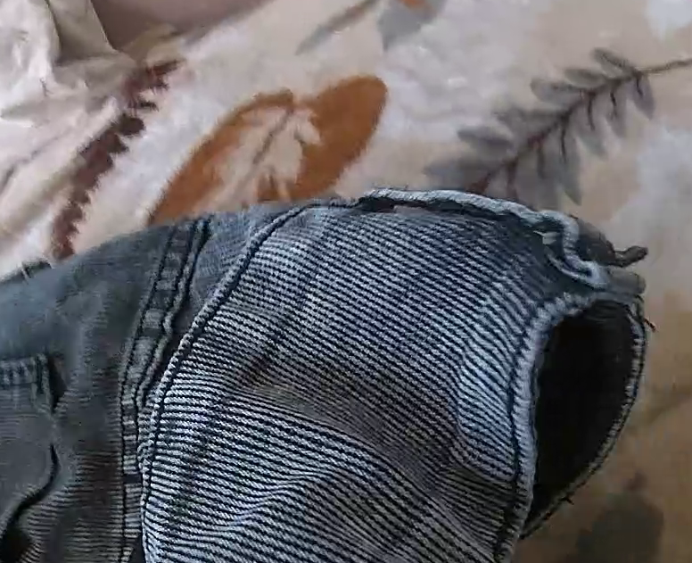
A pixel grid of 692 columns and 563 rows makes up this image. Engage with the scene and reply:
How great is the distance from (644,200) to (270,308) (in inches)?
5.84

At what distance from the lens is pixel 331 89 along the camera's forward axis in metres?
0.278

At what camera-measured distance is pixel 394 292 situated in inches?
3.46

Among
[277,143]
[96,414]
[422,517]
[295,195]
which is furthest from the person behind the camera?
[277,143]

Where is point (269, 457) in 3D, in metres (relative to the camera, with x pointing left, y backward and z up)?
(0.011, -0.077, -0.025)

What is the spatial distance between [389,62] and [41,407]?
0.772 ft

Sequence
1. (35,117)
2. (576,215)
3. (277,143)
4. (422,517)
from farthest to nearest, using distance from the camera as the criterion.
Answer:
1. (35,117)
2. (277,143)
3. (576,215)
4. (422,517)

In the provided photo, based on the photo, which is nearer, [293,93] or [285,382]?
[285,382]

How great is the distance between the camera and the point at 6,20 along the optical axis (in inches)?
14.18

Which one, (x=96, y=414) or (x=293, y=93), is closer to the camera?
(x=96, y=414)

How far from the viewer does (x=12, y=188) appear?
373 mm

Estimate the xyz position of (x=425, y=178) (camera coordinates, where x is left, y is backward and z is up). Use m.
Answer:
(-0.033, -0.217, 0.042)

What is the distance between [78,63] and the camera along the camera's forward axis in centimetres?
37.3

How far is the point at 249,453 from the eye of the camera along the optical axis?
78 mm

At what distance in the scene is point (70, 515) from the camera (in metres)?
0.117

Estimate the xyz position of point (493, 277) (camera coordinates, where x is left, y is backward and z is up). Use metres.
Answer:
(-0.022, -0.081, 0.001)

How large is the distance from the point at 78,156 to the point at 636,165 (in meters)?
0.330

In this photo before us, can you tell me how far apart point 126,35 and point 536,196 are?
40.3 centimetres

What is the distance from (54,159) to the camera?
0.369 m

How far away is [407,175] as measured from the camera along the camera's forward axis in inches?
8.71

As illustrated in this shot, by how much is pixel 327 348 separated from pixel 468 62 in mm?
217

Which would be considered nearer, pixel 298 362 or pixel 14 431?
pixel 298 362

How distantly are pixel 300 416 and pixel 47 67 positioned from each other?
1.279 feet
